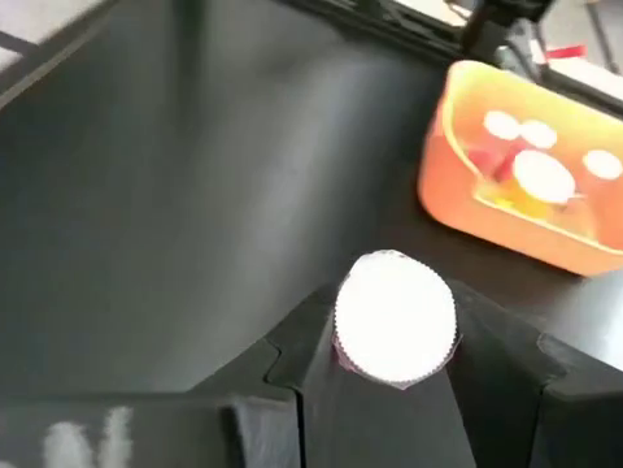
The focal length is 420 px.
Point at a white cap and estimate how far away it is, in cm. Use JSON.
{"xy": [395, 320], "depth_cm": 8.2}
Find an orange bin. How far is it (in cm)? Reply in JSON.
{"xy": [617, 219], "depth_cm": 36.0}
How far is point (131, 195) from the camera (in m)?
0.278
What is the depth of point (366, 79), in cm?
43.4
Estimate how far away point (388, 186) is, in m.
0.354
